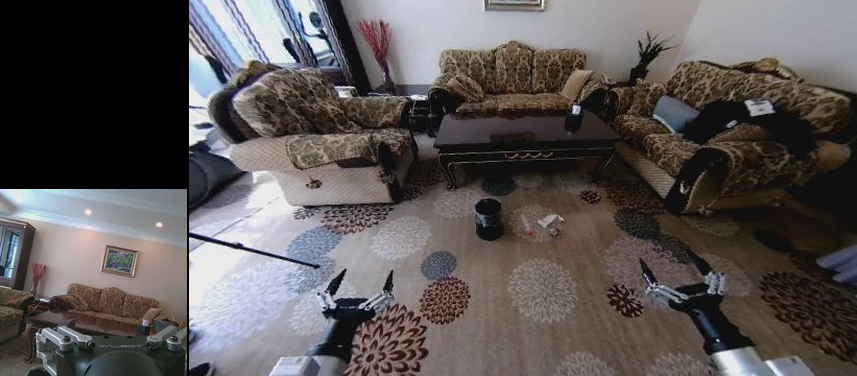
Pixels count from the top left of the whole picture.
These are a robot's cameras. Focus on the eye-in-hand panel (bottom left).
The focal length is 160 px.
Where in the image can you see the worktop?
(80, 323)

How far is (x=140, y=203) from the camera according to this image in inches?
112.78

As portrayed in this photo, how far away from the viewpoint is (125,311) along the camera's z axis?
346.7cm

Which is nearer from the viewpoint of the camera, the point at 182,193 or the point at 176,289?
the point at 182,193

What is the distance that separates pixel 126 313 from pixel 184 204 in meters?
2.347

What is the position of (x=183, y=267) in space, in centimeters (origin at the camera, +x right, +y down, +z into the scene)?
(216.7, -36.8, 371.0)

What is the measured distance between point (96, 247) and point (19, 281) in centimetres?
198.7

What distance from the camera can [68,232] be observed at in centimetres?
404.2

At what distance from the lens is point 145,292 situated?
377.9cm

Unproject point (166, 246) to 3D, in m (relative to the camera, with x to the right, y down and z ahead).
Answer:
(1.771, -0.888, 3.775)

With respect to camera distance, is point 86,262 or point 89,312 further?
point 86,262

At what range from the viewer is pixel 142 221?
11.302ft

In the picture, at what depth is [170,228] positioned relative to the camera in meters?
3.421

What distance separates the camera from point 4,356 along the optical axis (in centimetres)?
189.5

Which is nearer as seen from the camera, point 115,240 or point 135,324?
point 135,324

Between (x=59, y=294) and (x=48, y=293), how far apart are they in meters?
0.296

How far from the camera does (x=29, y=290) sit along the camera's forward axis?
401.6cm

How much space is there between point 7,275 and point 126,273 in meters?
2.742

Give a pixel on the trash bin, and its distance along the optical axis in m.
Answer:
(39, 375), 1.302 m
